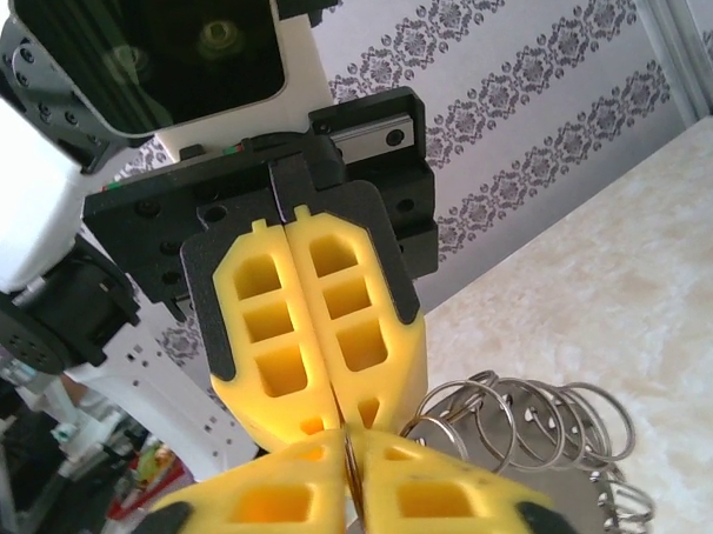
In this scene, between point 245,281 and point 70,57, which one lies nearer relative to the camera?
point 70,57

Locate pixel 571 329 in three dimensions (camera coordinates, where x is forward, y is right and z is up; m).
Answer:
(0.534, 0.249, -0.073)

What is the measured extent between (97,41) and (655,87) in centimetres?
83.5

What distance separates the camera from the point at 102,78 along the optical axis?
93 mm

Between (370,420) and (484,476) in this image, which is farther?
(370,420)

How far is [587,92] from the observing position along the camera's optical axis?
70.4cm

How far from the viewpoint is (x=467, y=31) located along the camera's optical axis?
2.159ft

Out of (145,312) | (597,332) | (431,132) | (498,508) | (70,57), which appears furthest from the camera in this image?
(145,312)

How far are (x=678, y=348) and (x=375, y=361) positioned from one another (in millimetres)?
440

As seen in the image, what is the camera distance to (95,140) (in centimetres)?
22.5

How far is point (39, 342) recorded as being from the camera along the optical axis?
35.6cm

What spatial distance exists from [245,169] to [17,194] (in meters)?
0.23

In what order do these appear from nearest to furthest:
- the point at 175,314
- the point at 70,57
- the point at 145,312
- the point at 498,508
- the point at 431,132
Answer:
the point at 498,508, the point at 70,57, the point at 175,314, the point at 431,132, the point at 145,312

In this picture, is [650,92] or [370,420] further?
[650,92]

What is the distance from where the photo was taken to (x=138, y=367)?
16.54 inches

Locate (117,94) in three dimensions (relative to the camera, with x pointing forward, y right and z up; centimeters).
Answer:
(9.7, -5.1, 3.6)

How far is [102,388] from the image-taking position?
404 mm

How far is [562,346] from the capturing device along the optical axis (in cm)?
52.3

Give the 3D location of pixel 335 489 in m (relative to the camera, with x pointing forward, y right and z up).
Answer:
(0.067, -0.003, -0.033)

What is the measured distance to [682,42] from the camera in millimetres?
665

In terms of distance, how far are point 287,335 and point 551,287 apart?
0.58m

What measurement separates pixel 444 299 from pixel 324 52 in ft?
1.44
